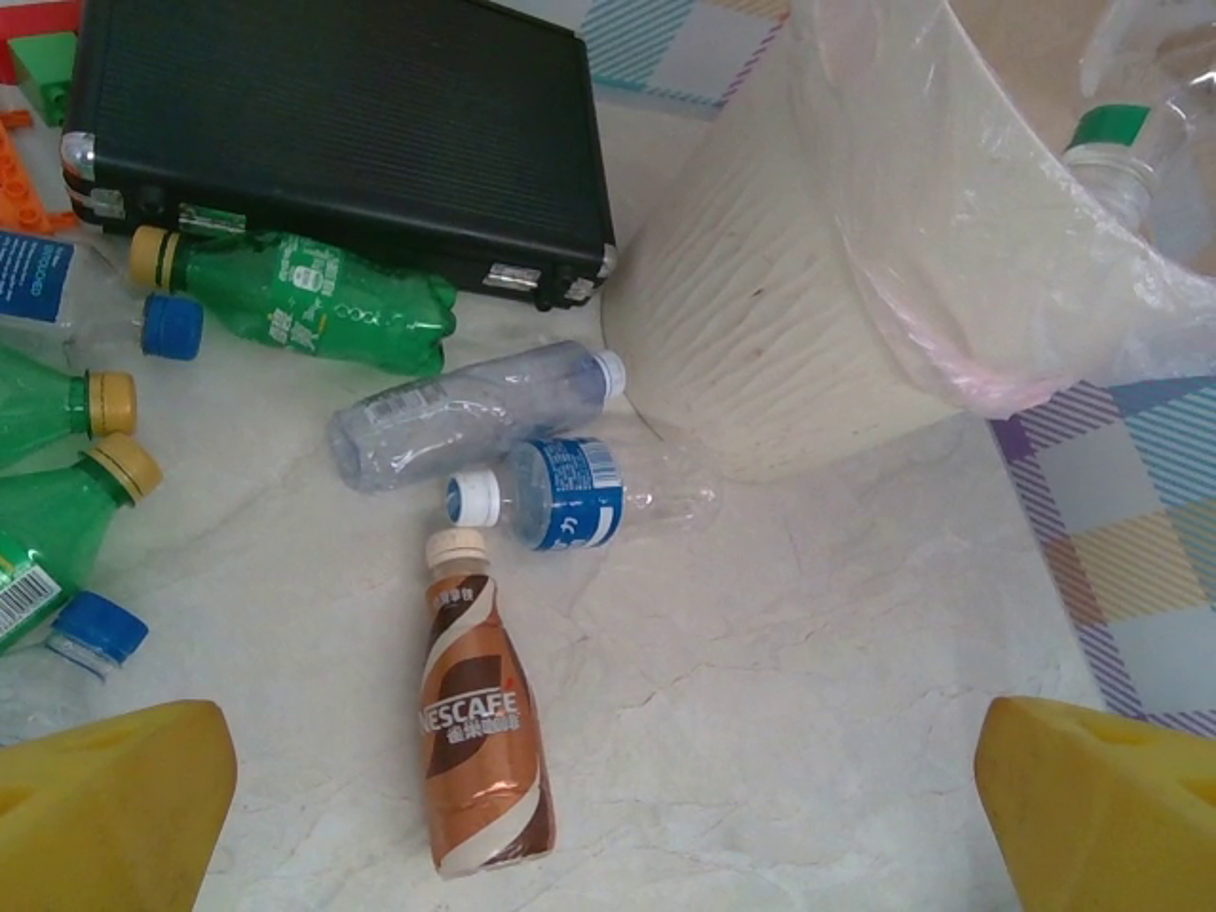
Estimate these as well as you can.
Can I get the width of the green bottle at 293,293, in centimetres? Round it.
Looks like 6 centimetres.
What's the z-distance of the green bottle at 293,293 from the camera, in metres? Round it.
About 0.37 metres.
